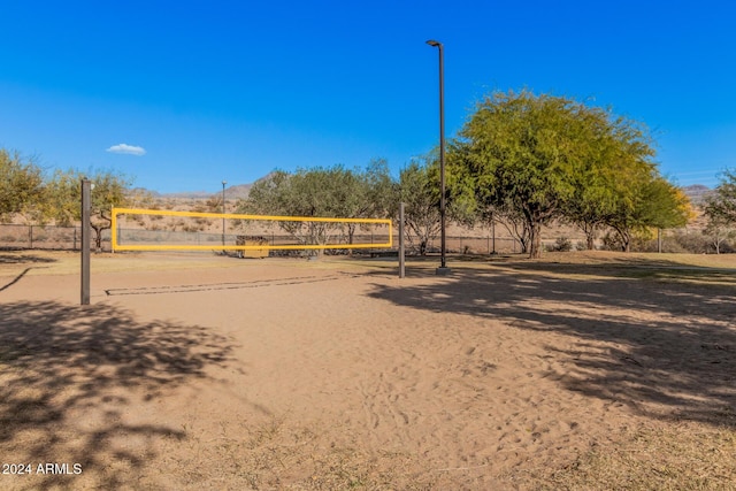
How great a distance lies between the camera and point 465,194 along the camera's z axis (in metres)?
24.8

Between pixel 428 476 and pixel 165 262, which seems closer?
pixel 428 476

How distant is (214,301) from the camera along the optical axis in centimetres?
1165

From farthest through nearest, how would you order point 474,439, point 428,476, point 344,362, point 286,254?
point 286,254 > point 344,362 > point 474,439 > point 428,476

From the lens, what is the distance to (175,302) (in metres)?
11.3

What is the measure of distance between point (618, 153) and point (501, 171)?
589 cm

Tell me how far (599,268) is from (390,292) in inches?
521

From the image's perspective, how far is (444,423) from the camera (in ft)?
14.0

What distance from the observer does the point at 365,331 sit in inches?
324

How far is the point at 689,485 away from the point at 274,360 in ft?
15.3

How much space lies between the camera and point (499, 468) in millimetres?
3414

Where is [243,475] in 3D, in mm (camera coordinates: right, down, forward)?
(-863, 1591, 3326)

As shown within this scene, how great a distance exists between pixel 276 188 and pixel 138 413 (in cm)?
3870

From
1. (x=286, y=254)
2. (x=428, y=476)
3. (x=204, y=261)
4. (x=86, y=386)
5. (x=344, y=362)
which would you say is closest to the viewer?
(x=428, y=476)

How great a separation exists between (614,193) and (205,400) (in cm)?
2461

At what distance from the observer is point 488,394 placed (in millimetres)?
4980

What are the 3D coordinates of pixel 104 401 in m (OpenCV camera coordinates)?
(-2.53, 1.50, 4.61)

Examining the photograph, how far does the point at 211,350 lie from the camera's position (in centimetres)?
679

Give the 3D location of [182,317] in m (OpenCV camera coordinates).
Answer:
(-3.59, 1.40, 9.30)

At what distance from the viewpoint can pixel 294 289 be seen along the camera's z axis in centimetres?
1459

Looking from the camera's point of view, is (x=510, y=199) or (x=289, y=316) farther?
(x=510, y=199)

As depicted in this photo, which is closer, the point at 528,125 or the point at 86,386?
the point at 86,386

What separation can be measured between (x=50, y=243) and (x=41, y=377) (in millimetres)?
45801
